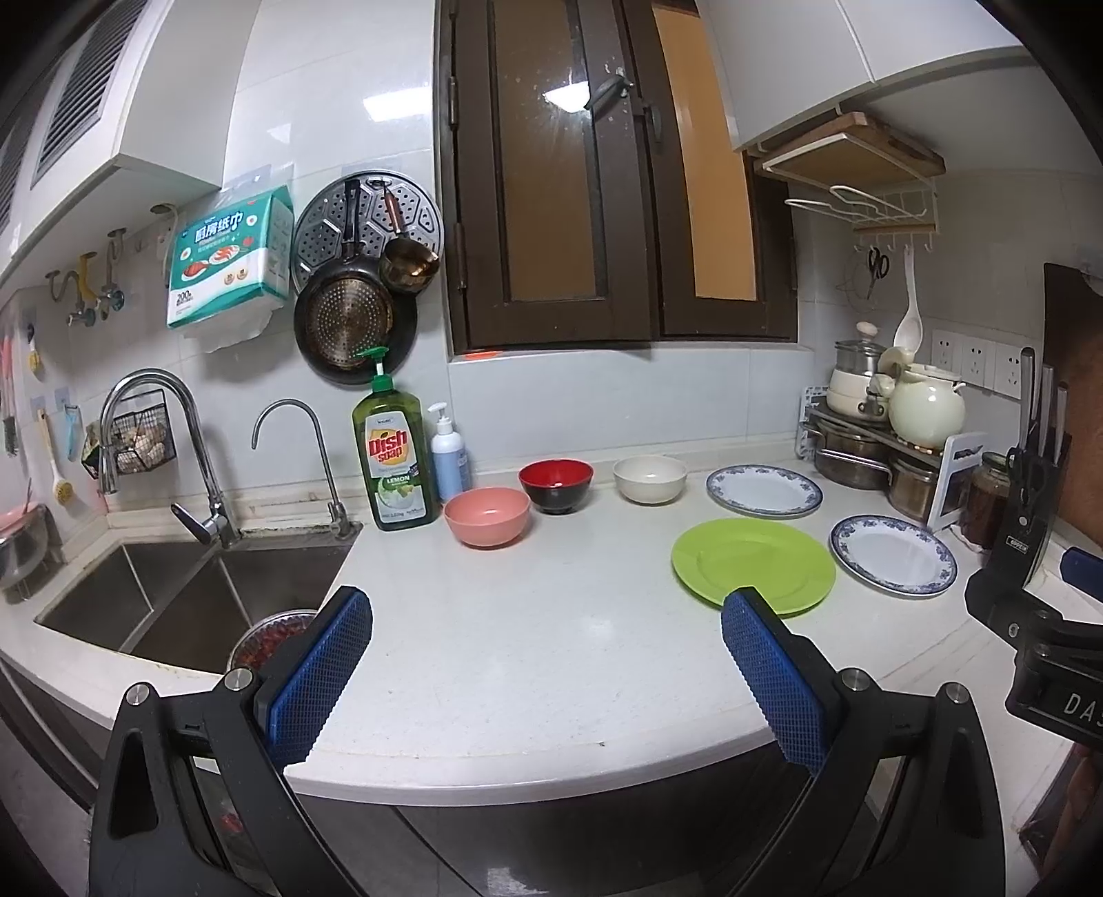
To reach the flatter blue-rimmed plate at pixel (760, 490), the red bowl at pixel (545, 487) would have to move horizontally in the image, toward the right.
Which way the flatter blue-rimmed plate at pixel (760, 490) moves to reach the pink bowl at pixel (480, 509), left or right in the image: left.
the location of the flatter blue-rimmed plate at pixel (760, 490) relative to the cream bowl at pixel (638, 487), in camera left/right, up/down, forward/back: 9.6 in right, 0.4 in down and 1.7 in forward
With respect to the green plate at pixel (717, 559), the red bowl at pixel (545, 487) is positioned to the left in the frame.
